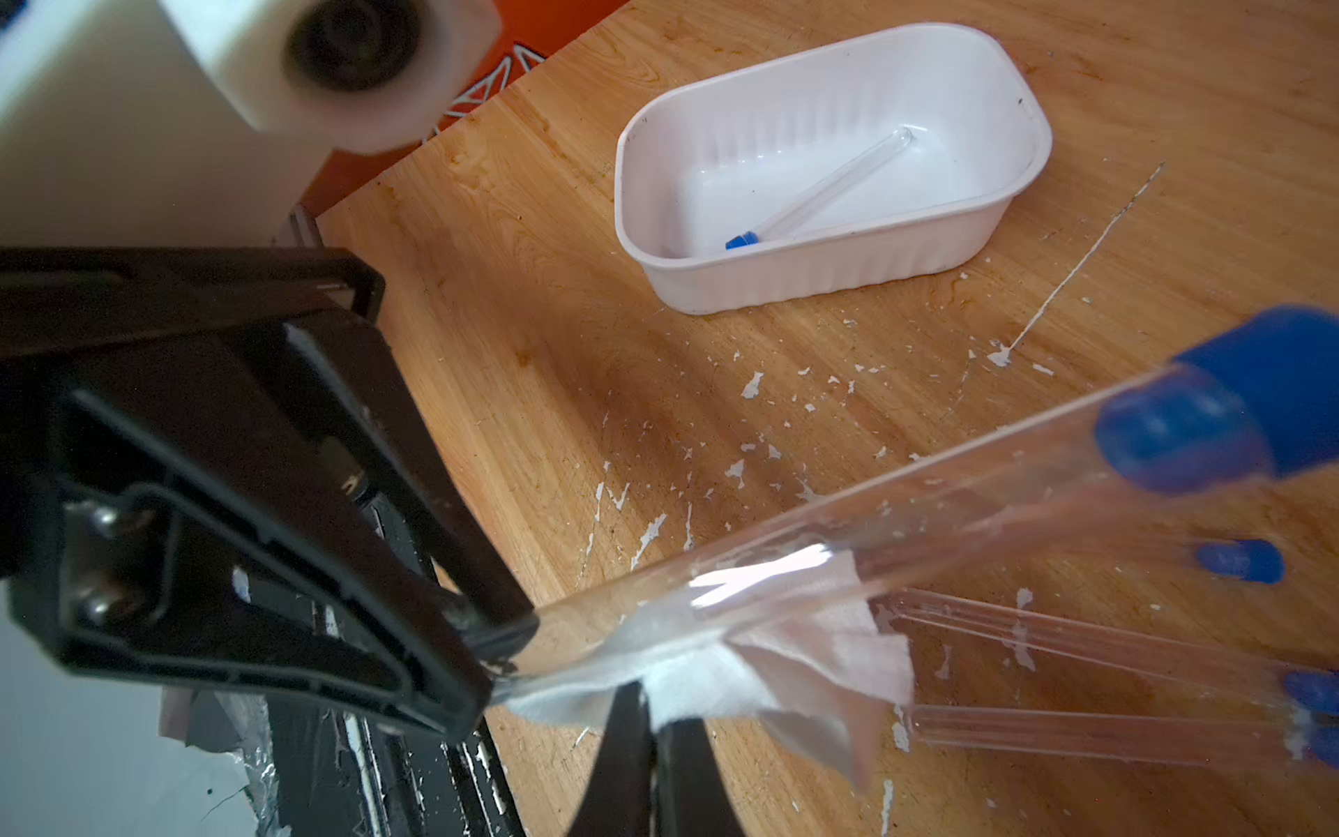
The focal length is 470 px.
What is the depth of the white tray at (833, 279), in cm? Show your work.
Physical size ≈ 16.9 cm
Edge pixels: (802, 52), (859, 287)
Size in pixels = √((859 − 802)² + (287 − 52)²) = 242 px
Depth = focal length × physical size / size in pixels = 470 × 16.9 / 242 = 32.8 cm
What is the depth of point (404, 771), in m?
0.256
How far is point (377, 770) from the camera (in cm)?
25.7
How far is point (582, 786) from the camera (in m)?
0.230
